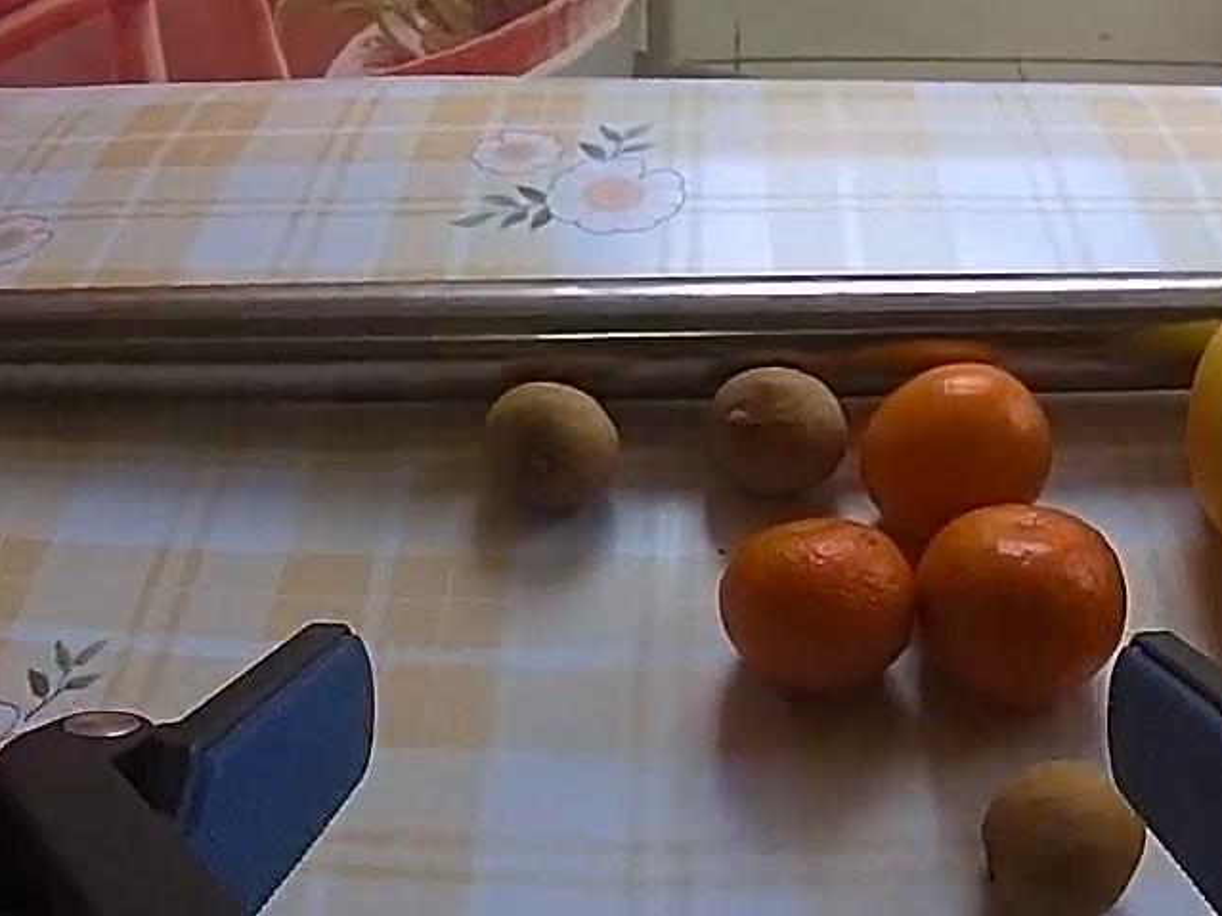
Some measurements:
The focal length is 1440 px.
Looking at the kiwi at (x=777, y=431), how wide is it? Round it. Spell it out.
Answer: Three centimetres
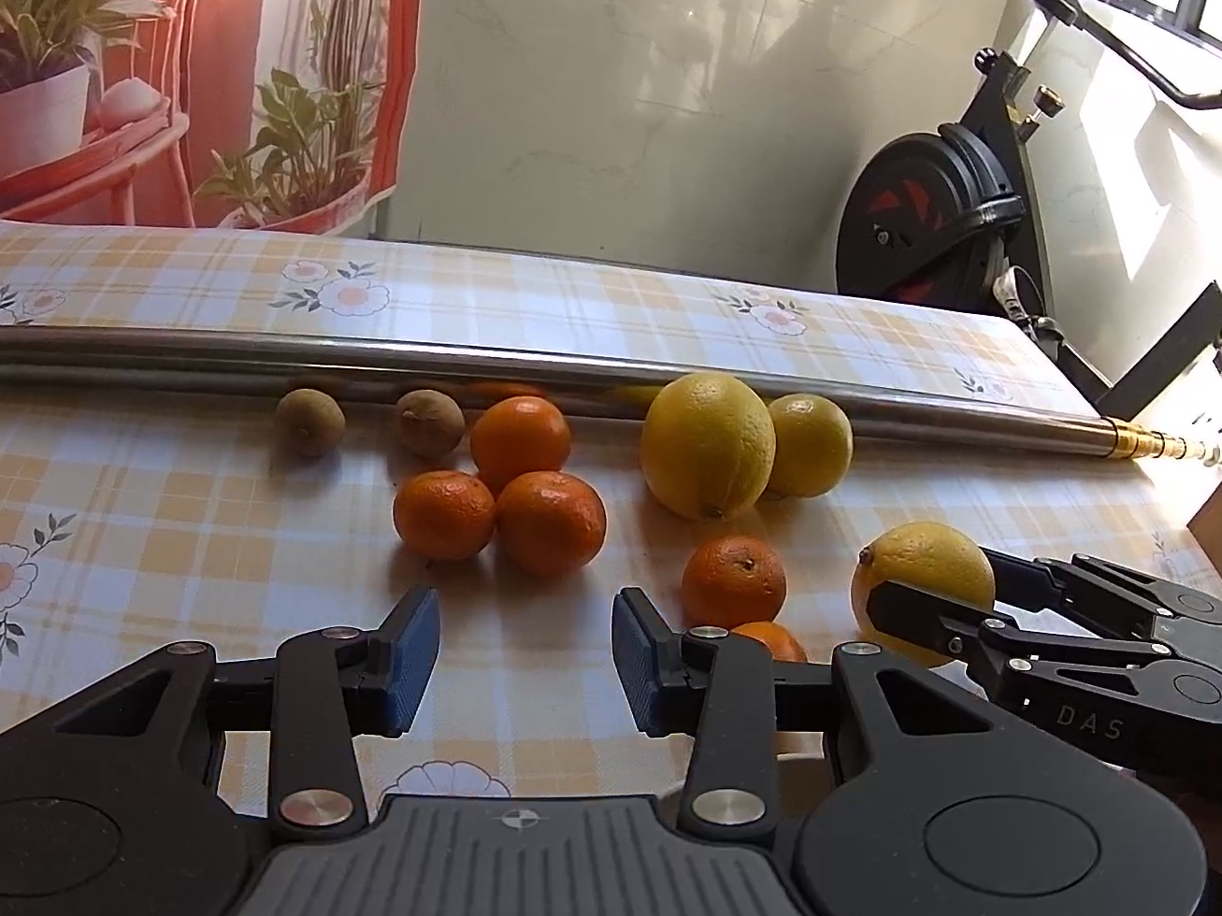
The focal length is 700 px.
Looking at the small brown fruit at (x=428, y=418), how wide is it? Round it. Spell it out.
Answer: Three centimetres
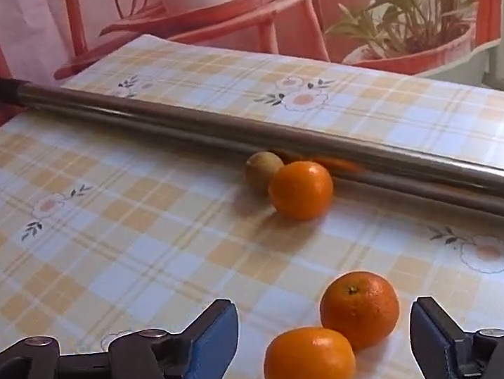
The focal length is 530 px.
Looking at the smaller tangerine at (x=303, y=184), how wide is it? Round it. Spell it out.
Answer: Four centimetres
